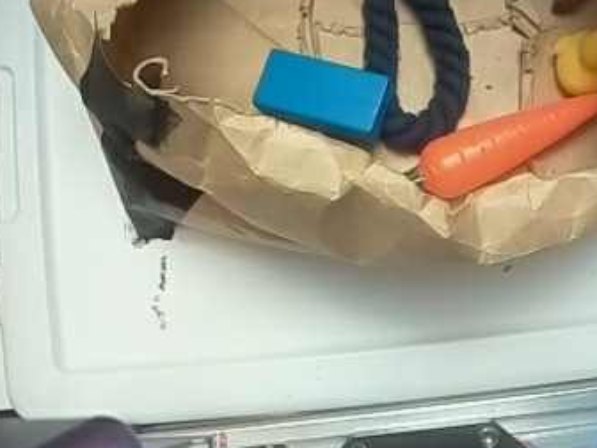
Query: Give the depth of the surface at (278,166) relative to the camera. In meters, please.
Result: 0.194 m
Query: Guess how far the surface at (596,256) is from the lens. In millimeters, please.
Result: 310 mm
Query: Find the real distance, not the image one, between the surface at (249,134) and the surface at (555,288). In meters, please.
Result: 0.206 m
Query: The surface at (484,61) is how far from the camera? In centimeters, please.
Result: 31.1 cm
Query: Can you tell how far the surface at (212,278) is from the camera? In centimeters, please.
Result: 33.4 cm
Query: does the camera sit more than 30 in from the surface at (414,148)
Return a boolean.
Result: false
